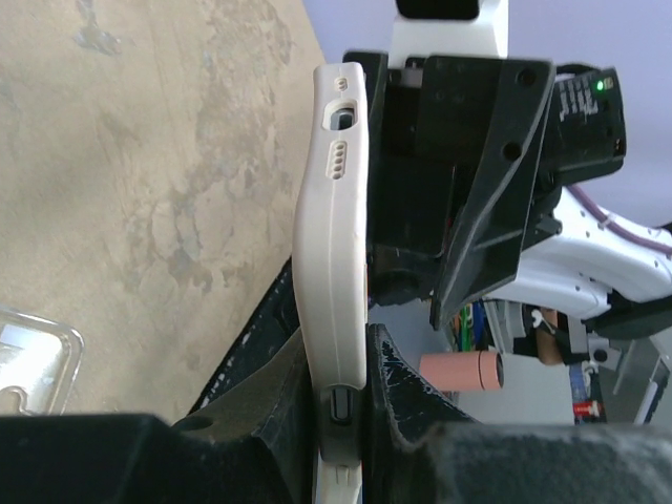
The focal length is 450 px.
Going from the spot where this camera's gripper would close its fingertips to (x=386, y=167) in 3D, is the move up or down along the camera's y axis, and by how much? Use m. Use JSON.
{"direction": "up", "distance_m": 0.070}

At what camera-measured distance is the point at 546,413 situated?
2.510 m

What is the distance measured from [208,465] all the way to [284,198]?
0.463 metres

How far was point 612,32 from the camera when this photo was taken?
20.62 inches

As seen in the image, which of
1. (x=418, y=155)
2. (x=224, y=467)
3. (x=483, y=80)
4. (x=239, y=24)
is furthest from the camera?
(x=239, y=24)

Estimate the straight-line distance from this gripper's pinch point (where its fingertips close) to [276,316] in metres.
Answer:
0.312

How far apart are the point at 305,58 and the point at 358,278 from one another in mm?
574

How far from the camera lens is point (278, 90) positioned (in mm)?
521

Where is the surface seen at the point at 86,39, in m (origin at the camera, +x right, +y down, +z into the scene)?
(-0.168, -0.143, 0.316)

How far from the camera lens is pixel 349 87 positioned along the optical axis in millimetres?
101

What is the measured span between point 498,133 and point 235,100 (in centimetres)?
32.6

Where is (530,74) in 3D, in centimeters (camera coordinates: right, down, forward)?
(8.3, -7.6, 18.6)

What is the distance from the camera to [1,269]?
0.829 feet

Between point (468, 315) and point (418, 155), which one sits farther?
point (468, 315)

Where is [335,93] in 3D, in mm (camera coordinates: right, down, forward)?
(0, -35, 99)

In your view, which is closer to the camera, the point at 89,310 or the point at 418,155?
the point at 418,155

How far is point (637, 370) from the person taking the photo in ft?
2.122

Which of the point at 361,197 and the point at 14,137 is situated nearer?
the point at 361,197

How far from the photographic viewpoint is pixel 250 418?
74 mm

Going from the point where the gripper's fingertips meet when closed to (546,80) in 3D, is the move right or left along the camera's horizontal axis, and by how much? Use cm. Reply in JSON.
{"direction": "right", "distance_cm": 8.4}

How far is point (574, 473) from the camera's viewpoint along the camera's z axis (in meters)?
0.030

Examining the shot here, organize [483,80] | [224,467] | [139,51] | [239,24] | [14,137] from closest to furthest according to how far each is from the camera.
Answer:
1. [224,467]
2. [483,80]
3. [14,137]
4. [139,51]
5. [239,24]

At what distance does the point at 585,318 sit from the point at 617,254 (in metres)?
0.132

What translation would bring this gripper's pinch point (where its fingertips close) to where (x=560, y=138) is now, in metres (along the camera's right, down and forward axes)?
(0.131, -0.094, 0.112)

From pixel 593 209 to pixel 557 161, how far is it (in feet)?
0.449

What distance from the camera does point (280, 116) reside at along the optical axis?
0.517m

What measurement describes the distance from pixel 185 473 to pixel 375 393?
5.2 cm
